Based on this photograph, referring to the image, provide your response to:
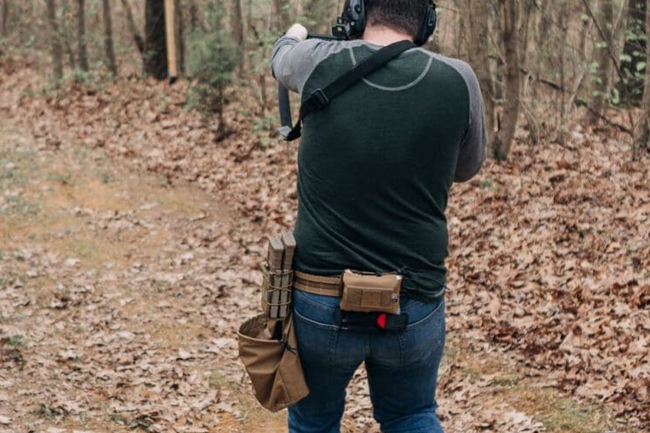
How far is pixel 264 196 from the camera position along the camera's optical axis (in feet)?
40.2

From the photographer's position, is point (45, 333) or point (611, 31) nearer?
point (45, 333)

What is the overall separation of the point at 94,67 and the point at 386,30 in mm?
16753

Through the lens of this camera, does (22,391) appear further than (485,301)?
No

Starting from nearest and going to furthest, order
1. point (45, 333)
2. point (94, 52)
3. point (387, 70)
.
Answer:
point (387, 70) < point (45, 333) < point (94, 52)

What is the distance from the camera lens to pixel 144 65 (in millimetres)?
19033

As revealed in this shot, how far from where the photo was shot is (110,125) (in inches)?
650

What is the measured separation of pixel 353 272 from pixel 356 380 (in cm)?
370

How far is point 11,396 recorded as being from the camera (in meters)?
6.75

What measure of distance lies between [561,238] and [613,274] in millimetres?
1167

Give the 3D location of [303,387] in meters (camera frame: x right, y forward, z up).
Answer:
(-0.09, 4.04, -0.72)

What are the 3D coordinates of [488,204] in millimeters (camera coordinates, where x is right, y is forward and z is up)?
(1792, 10719, 123)

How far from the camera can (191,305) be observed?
8956 mm

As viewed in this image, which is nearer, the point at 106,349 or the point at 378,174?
the point at 378,174

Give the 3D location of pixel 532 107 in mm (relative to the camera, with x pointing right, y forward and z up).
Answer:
(2809, 13317, 1466)

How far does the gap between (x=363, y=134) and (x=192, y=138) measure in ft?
38.1

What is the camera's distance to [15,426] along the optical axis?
6264 millimetres

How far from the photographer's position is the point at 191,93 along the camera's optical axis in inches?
629

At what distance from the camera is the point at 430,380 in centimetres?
415

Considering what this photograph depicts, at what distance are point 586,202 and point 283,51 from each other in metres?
6.81

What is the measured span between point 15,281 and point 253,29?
8.66 metres

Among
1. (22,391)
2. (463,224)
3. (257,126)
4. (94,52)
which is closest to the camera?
(22,391)

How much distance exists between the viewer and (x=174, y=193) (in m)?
12.8
